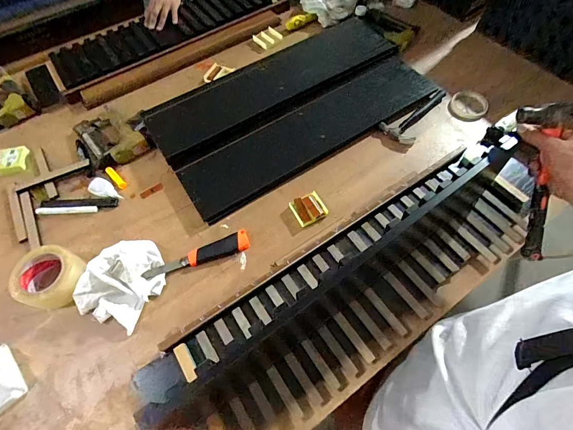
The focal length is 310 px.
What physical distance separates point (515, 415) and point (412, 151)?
639mm

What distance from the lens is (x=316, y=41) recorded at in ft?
3.029

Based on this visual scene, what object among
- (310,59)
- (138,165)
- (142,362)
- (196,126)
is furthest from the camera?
(310,59)

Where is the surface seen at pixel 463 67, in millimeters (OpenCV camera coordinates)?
(531, -444, 944)

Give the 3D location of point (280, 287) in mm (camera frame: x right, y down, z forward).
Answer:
(-11, 138, 591)

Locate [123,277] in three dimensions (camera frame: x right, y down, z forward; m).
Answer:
(-0.307, 0.117, 0.577)

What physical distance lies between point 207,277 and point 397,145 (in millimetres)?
554

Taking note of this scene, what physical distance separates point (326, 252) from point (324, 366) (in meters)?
0.207

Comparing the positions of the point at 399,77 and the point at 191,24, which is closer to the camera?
the point at 399,77

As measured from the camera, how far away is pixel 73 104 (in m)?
0.871

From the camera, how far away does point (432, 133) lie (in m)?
0.796

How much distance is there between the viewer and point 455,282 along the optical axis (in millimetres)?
592

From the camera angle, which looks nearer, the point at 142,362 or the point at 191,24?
the point at 142,362

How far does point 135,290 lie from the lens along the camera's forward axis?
1.927 feet

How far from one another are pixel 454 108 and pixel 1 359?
1128 millimetres

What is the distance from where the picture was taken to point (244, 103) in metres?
0.887

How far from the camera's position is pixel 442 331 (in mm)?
458

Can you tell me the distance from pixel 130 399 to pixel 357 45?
3.575 feet

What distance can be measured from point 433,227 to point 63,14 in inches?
86.62

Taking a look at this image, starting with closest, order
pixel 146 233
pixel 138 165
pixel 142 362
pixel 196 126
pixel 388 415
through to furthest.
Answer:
pixel 388 415 → pixel 142 362 → pixel 146 233 → pixel 138 165 → pixel 196 126

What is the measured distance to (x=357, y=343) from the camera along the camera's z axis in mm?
543

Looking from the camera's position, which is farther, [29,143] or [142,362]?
[29,143]

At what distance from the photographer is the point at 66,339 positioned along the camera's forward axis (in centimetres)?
56.9
